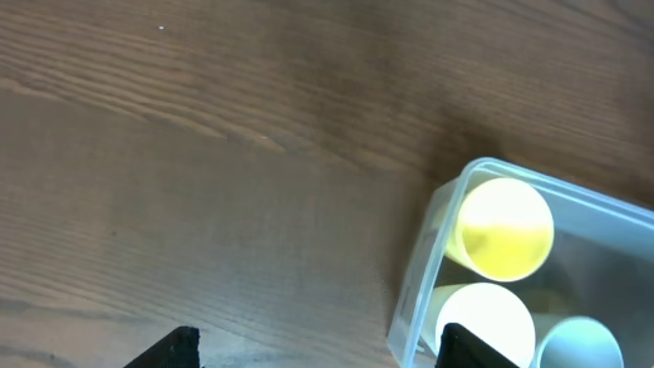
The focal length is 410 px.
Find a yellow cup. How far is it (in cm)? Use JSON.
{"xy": [501, 236], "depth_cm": 33.2}
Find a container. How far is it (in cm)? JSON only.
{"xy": [621, 275], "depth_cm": 39.9}
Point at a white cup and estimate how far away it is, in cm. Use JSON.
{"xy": [576, 366], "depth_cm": 33.1}
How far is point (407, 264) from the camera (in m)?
0.393
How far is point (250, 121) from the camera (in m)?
0.396
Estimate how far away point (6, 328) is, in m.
0.367
